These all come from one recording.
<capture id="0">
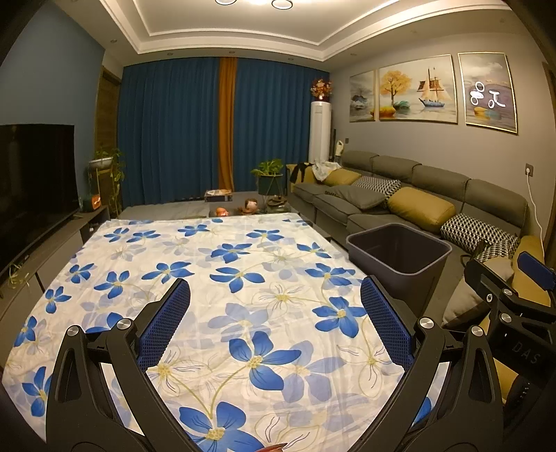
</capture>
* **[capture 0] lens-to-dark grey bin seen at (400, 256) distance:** 587 mm
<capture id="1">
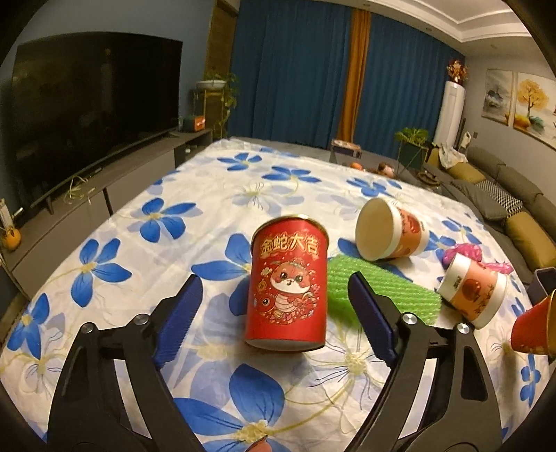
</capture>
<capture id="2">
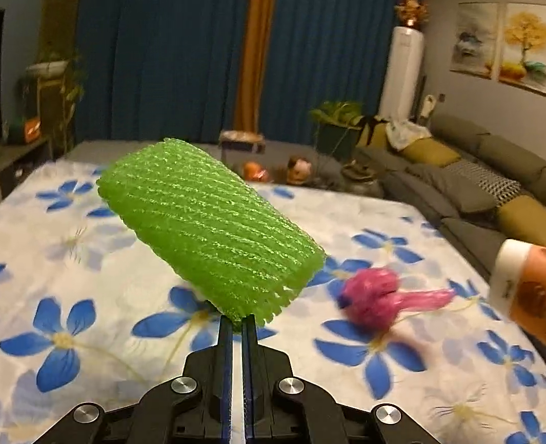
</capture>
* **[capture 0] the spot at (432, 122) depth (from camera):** 1623 mm
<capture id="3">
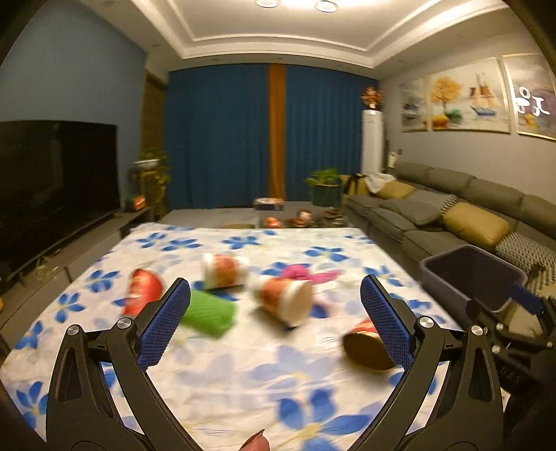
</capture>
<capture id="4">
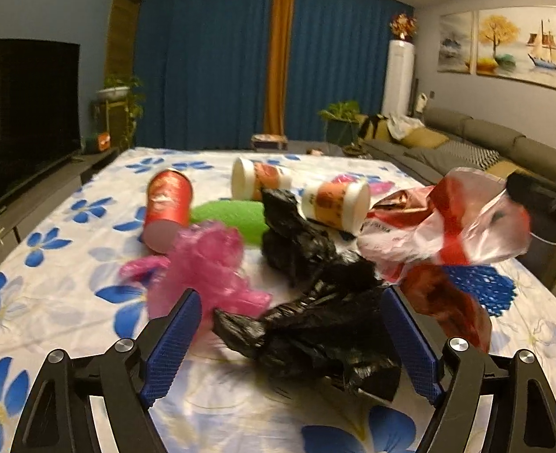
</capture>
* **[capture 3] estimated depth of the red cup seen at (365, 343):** 203 mm
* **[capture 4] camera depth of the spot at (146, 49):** 2537 mm
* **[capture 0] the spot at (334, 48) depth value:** 2377 mm
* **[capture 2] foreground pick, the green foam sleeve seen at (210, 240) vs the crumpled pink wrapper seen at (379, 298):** The green foam sleeve
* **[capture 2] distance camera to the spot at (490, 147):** 1955 mm
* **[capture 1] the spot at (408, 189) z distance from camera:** 458 mm
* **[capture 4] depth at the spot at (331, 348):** 139 mm
